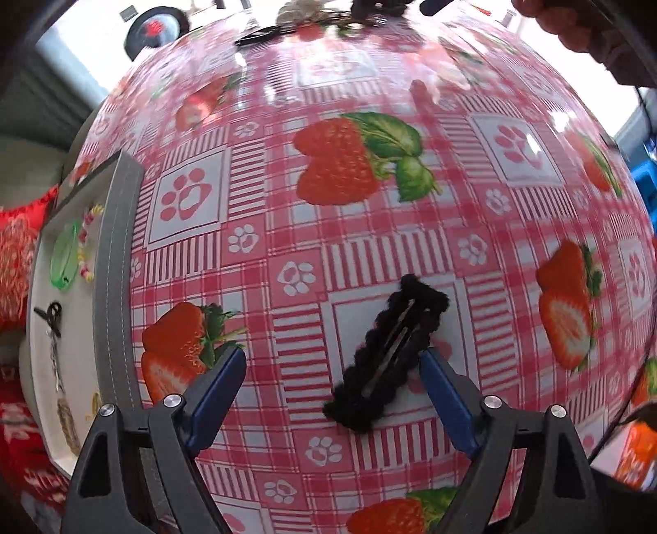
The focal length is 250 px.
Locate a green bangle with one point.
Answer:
(64, 259)

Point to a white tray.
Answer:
(41, 353)

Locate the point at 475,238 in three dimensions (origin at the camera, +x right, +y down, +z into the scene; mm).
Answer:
(81, -23, 125)

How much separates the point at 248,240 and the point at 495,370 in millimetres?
157

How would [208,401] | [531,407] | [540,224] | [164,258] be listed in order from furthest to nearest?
[164,258] → [540,224] → [531,407] → [208,401]

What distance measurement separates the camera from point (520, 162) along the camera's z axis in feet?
0.430

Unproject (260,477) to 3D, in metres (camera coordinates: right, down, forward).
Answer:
(-0.041, 0.116, 0.111)

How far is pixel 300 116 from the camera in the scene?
15.9 centimetres

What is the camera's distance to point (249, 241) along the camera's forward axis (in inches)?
5.52

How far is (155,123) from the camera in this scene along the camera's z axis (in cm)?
19.2

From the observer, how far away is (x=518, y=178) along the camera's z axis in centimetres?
12.9

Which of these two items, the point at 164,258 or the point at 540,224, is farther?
the point at 164,258

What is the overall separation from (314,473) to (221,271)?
12.7 centimetres

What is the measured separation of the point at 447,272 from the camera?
0.404 ft

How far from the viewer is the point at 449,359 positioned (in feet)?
0.375

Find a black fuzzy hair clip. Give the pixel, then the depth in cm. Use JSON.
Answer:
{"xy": [388, 355], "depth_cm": 11.6}

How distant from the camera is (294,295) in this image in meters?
0.130

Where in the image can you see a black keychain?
[51, 318]

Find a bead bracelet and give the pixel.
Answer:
(86,242)

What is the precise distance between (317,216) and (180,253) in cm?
9.3

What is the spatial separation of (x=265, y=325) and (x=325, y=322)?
32mm

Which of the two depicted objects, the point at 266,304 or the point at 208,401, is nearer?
the point at 208,401
